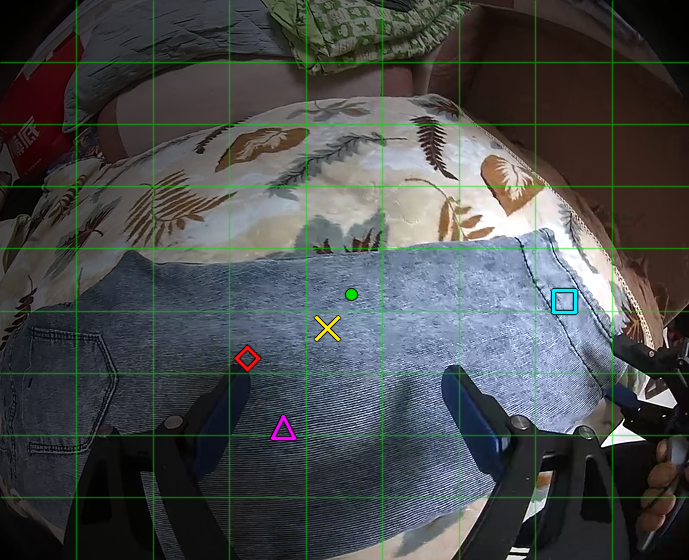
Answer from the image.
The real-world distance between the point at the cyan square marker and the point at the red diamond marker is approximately 267mm.
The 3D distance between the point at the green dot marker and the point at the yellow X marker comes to 31mm.
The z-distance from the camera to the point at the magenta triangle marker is 135mm.
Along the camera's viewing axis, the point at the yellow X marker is 174mm out.
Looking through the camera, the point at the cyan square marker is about 180mm away.
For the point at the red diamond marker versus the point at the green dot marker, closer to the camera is the point at the red diamond marker.
